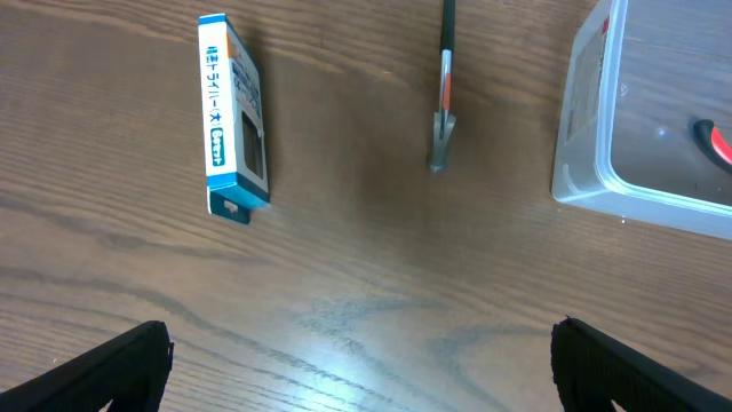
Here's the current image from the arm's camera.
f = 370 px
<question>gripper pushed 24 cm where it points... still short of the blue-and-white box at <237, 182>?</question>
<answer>no</answer>
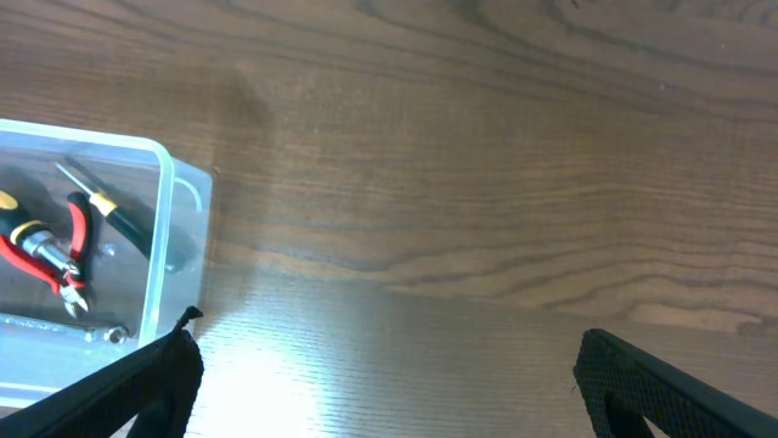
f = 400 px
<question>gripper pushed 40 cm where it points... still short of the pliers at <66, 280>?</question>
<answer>no</answer>
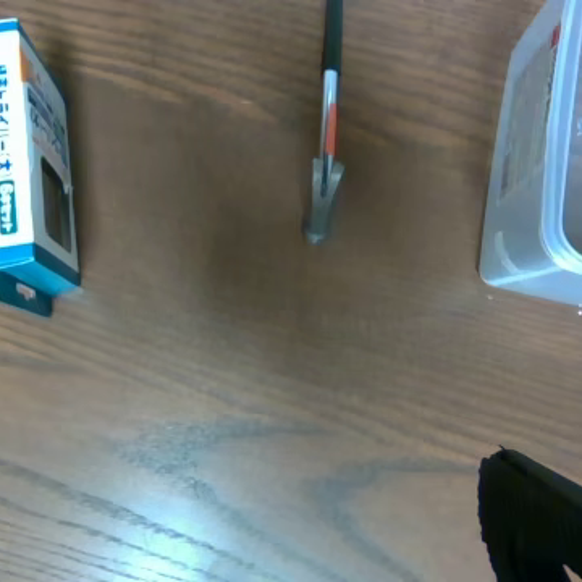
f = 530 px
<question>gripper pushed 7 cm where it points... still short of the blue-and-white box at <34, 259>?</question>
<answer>yes</answer>
